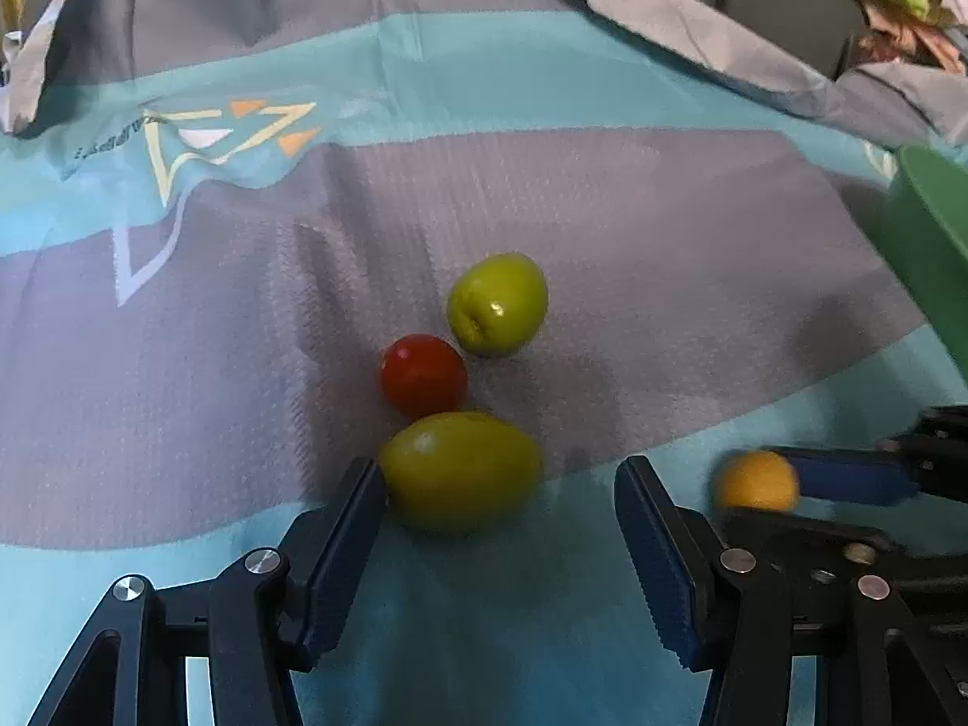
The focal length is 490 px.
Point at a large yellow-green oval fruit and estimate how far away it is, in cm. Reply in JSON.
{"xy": [455, 470], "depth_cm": 12.2}
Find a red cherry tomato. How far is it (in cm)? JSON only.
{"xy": [424, 373], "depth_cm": 14.9}
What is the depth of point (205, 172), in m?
0.20
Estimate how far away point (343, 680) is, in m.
0.09
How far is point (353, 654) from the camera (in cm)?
9.4
